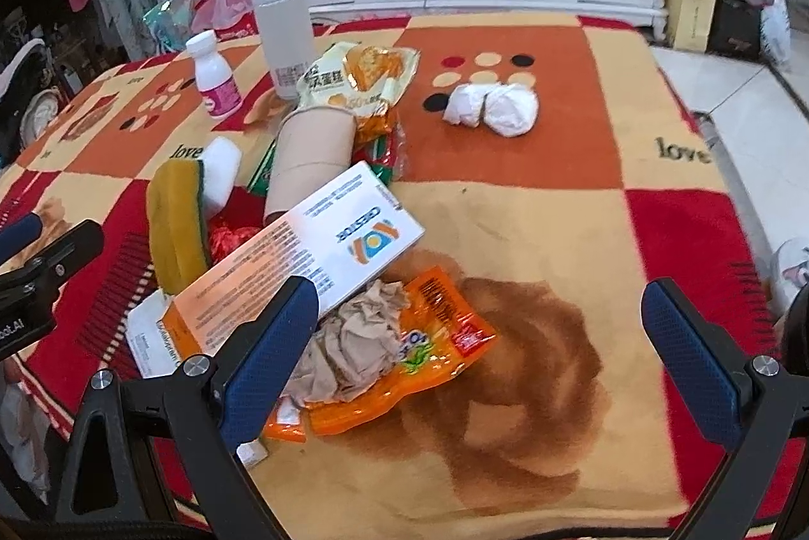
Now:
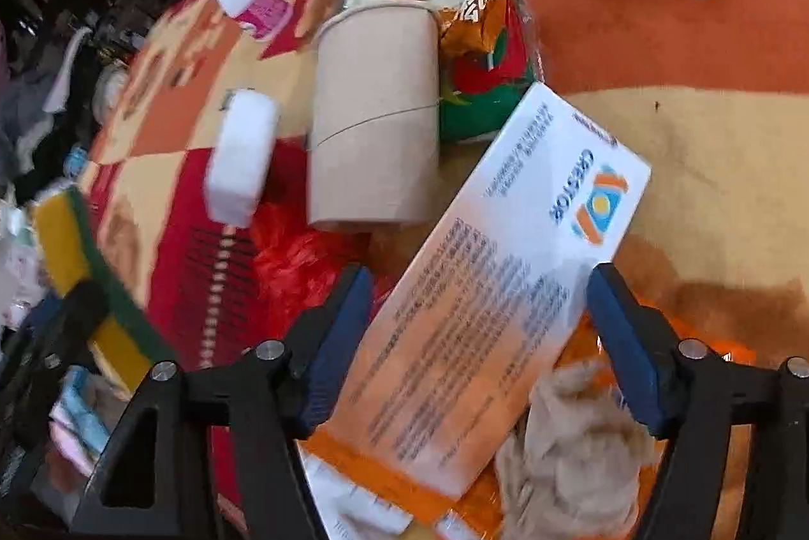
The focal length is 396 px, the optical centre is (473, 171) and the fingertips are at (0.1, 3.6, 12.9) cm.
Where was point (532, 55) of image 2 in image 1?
[399, 160]
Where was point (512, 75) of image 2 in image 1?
[385, 164]
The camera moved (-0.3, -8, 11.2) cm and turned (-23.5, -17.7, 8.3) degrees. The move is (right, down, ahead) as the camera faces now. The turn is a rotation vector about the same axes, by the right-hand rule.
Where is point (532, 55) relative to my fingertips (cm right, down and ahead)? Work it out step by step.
Match in image 1: (399, 160)
Lens distortion: too large to triangulate
Depth by eye: about 18.3 cm
Right of the camera: about 2.8 cm
Down from the camera: about -5.6 cm
From the fingertips = (right, down, depth) - fingertips = (2.8, -5.6, 18.3) - (0.1, 3.6, 12.9) = (2.7, -9.2, 5.4) cm
Between the fingers? no
